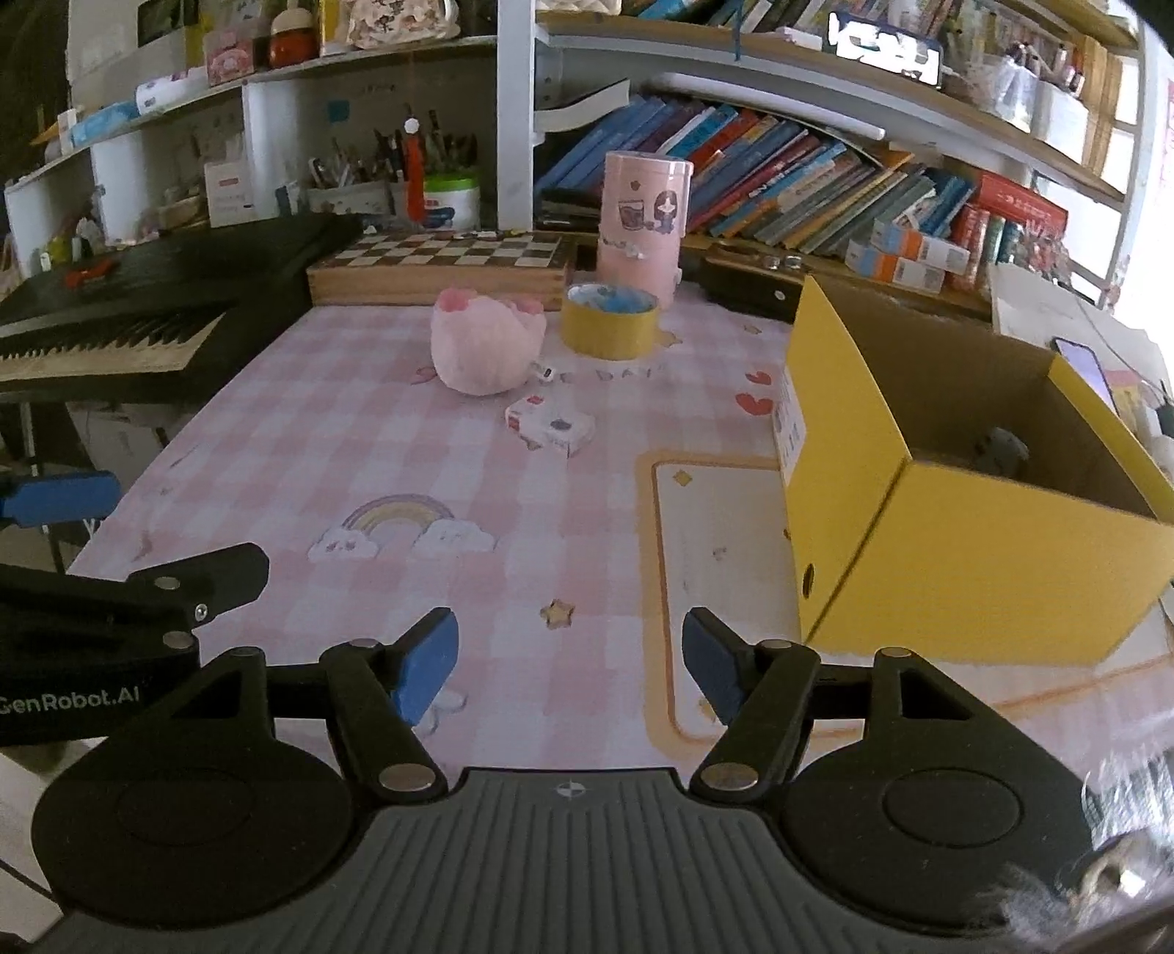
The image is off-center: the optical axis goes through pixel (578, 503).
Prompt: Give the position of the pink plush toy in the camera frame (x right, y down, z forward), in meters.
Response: -0.053, -0.097, 0.358

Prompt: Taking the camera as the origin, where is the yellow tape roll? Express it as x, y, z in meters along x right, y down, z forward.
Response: 0.036, -0.135, 0.438

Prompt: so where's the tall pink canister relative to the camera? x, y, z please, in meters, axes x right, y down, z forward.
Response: 0.075, -0.280, 0.455

